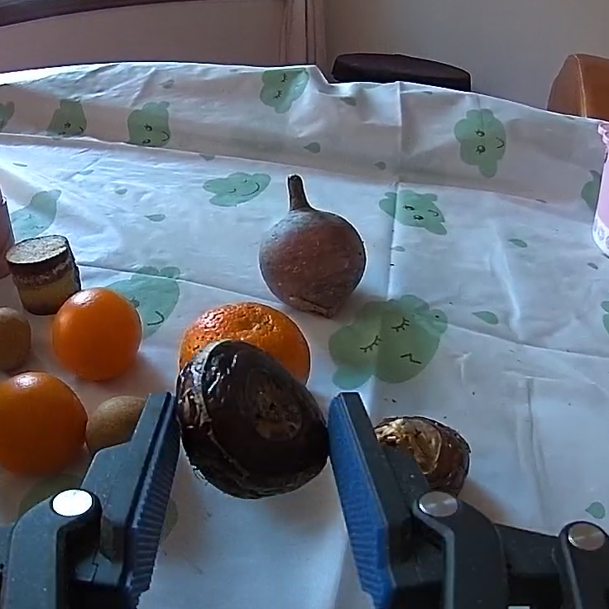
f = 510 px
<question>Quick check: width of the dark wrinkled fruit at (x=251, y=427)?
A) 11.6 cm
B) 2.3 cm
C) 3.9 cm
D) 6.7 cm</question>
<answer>C) 3.9 cm</answer>
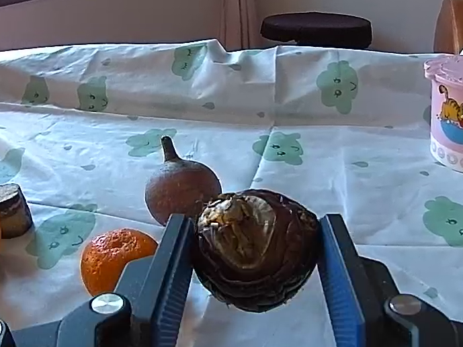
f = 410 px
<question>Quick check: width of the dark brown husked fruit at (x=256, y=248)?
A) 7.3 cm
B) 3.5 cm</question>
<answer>B) 3.5 cm</answer>
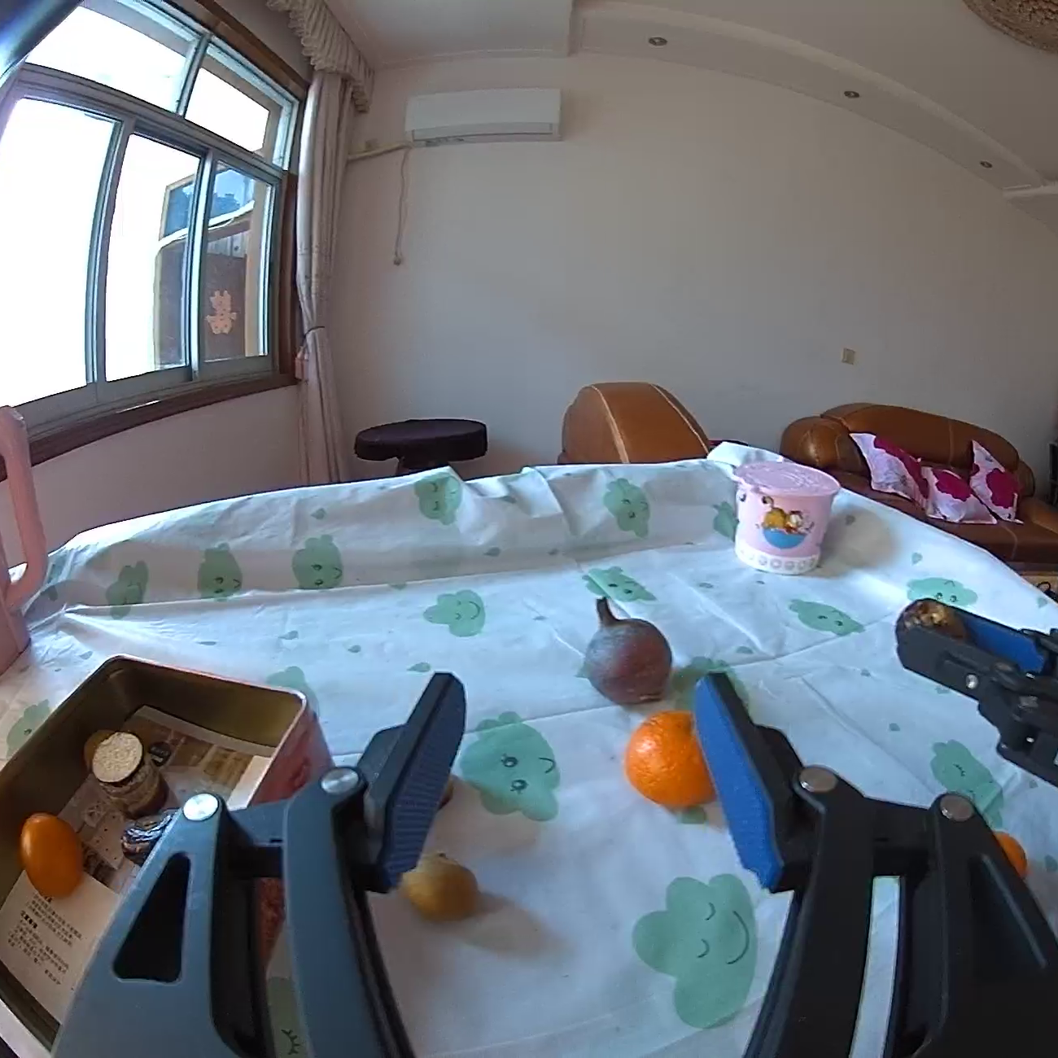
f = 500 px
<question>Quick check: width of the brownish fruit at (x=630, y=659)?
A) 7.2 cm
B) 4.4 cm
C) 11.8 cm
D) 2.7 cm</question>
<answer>B) 4.4 cm</answer>
